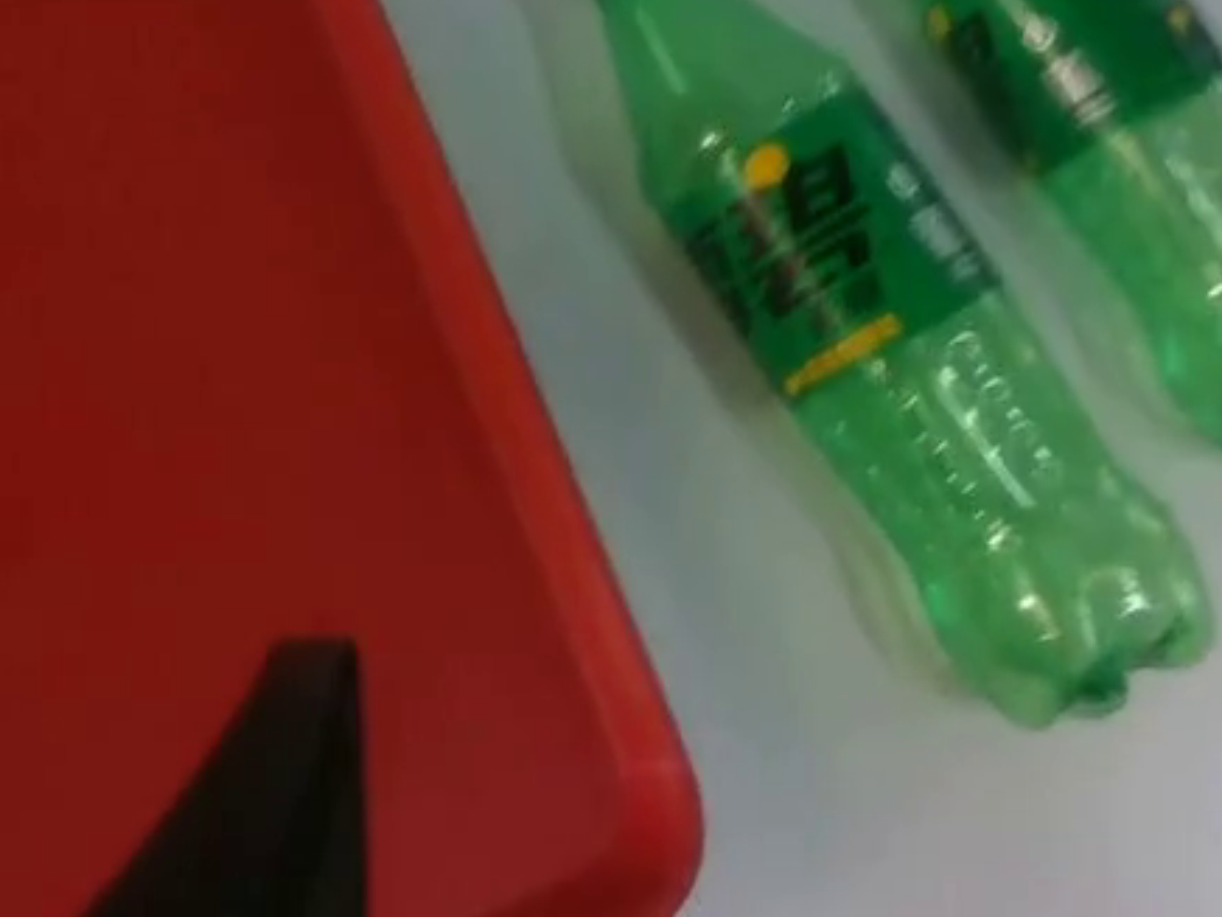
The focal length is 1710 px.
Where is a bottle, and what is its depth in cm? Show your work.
Position in the image: (1058, 584)
Edges: (756, 360), (963, 225)
Size in the image = √((963 - 756)² + (360 - 225)²) = 247 px
Physical size ≈ 5.7 cm
Distance = focal length × physical size / size in the image = 1710 × 5.7 / 247 = 39.5 cm
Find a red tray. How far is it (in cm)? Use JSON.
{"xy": [12, 340], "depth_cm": 38.8}
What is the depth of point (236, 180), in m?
0.42
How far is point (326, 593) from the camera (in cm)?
39.0
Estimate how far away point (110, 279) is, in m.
0.40
